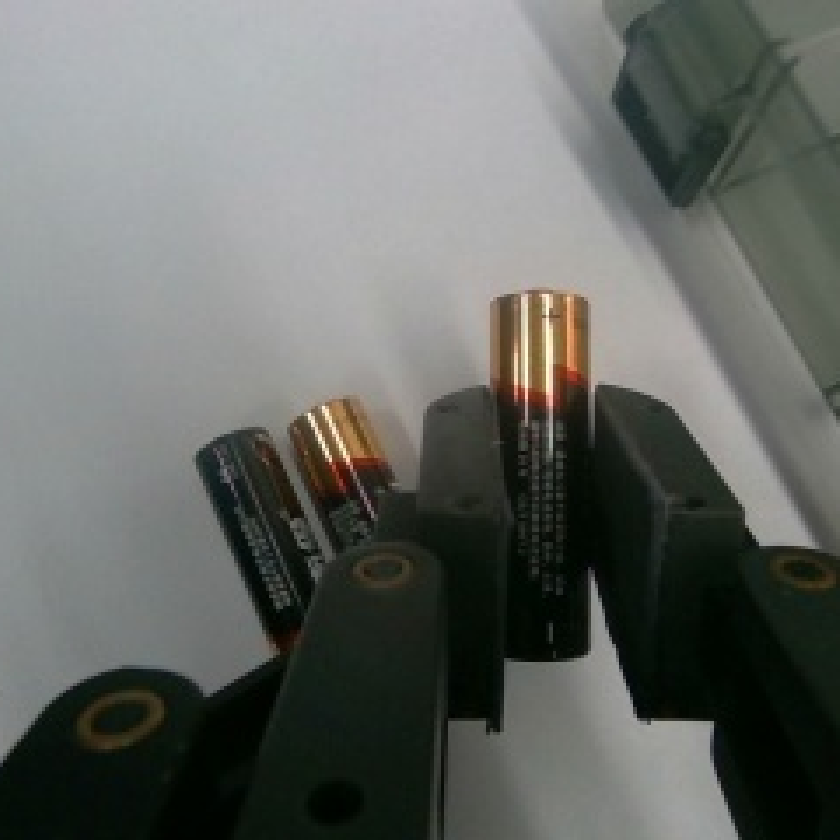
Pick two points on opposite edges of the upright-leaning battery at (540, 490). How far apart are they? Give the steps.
Physical size ≈ 4.5 cm
Opposite edges: (540, 292), (540, 659)
Apparent size = 659 − 292 = 367 px
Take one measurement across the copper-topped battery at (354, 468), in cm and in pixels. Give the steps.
Physical size ≈ 1.3 cm
Opposite edges: (309, 485), (382, 458)
Apparent size = √((382 − 309)² + (485 − 458)²) = 78 px
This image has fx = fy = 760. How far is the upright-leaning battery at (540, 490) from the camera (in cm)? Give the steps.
Depth = focal length × physical size / apparent size = 760 × 4.5 / 367 = 9.3 cm
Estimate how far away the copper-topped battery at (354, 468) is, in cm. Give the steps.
Depth = focal length × physical size / apparent size = 760 × 1.3 / 78 = 12.7 cm
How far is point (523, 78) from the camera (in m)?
0.16
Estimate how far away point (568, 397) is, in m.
0.09
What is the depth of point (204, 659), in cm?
13.9
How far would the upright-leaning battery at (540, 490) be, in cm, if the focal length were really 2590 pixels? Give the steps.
Depth = focal length × physical size / apparent size = 2590 × 4.5 / 367 = 31.8 cm
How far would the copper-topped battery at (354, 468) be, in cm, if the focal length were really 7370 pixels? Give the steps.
Depth = focal length × physical size / apparent size = 7370 × 1.3 / 78 = 122.8 cm
